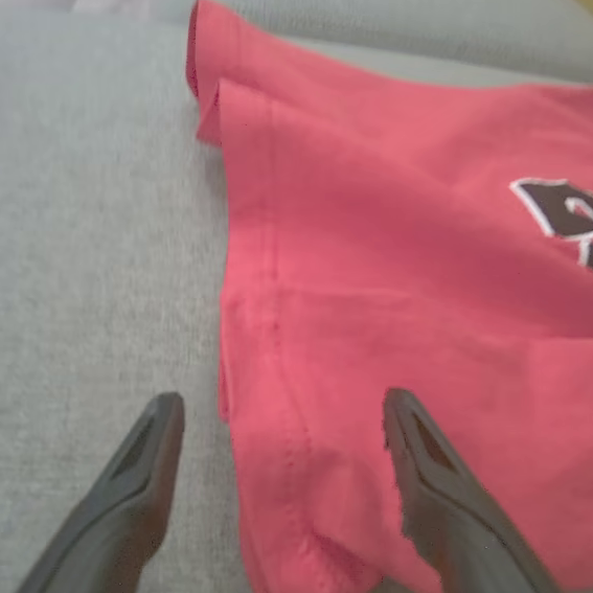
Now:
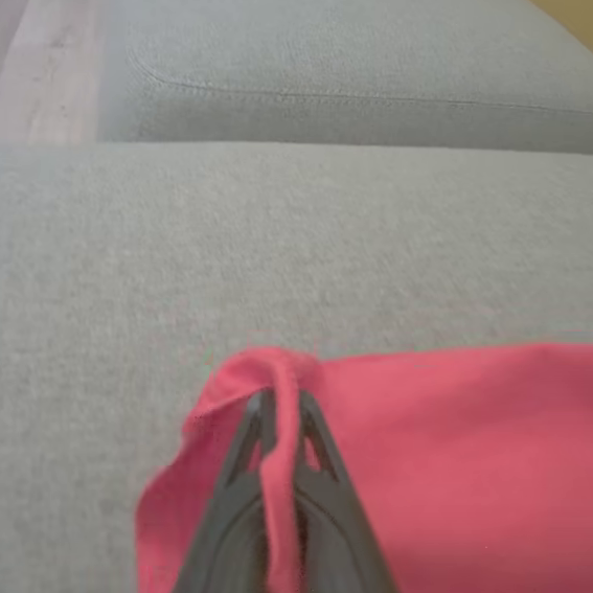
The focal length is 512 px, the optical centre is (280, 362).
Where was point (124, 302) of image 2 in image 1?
[160, 85]
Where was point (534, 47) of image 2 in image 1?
[546, 9]
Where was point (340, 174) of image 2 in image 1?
[346, 48]
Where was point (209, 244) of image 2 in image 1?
hidden
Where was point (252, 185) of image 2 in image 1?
hidden
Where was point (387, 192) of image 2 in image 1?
[383, 63]
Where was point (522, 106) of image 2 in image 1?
[527, 54]
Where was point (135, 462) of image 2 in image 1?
[157, 157]
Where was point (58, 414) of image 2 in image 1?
[104, 129]
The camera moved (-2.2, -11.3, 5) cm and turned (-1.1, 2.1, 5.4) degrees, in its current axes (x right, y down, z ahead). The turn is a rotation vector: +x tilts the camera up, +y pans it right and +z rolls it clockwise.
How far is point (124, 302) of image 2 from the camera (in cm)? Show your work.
Match in image 1: (160, 85)
Lens distortion: small
Corrected for the turn = (160, 85) rotated by (1.1, -2.1, -5.4) degrees = (112, 83)
Parallax in y = 83 - 302 = -219 px
Pixels from centre = 83 - 362 = -279 px
Depth = (focal length * move down - pixels from centre * move ahead) / parallax = (512 * (-11.3) - (-279) * 5) / (-219) = (-5785.6 - (-1395)) / (-219) = -4390.6 / (-219) = 20.0 cm
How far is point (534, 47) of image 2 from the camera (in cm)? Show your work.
Match in image 1: (546, 9)
Lens distortion: too large to triangulate
Depth by eye: about 52.4 cm
